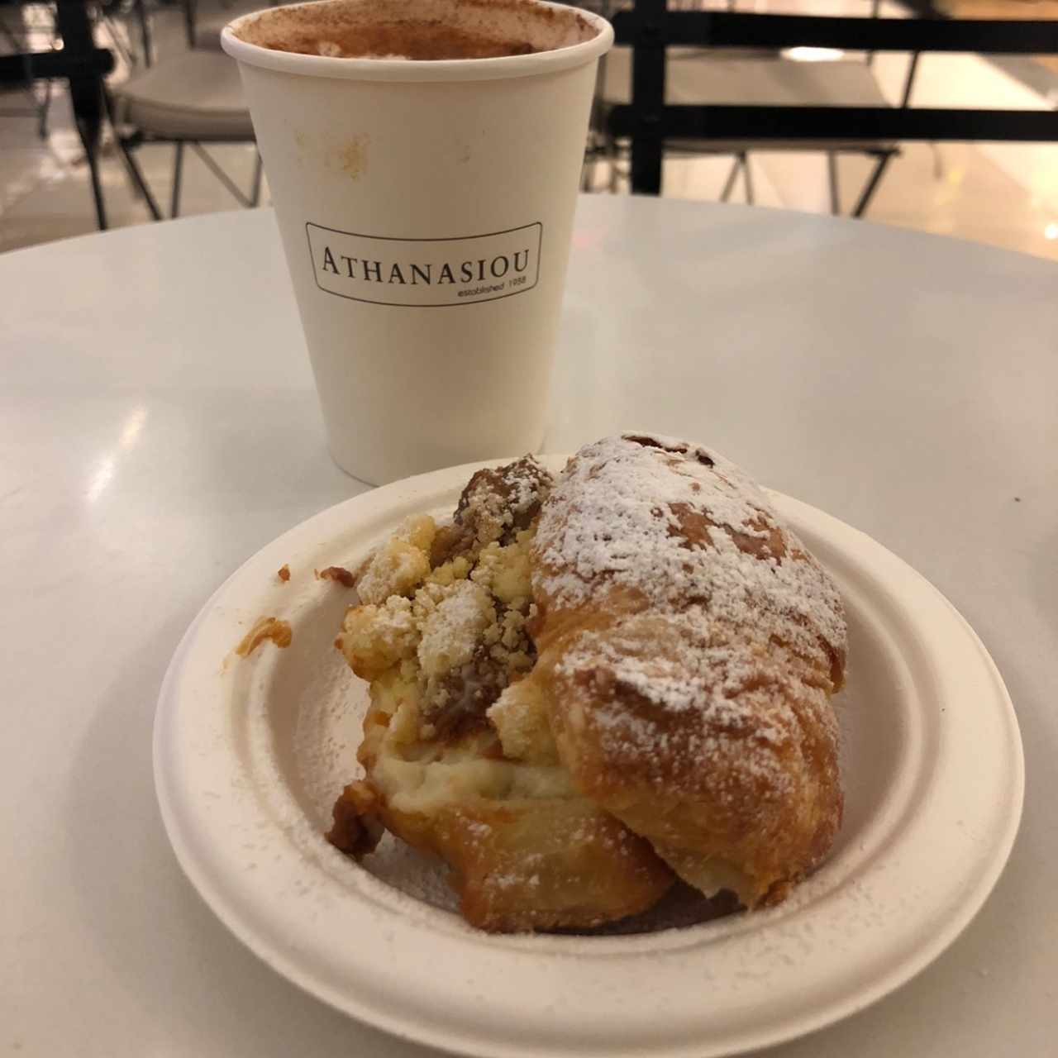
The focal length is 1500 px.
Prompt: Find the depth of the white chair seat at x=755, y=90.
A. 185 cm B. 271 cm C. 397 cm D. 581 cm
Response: A

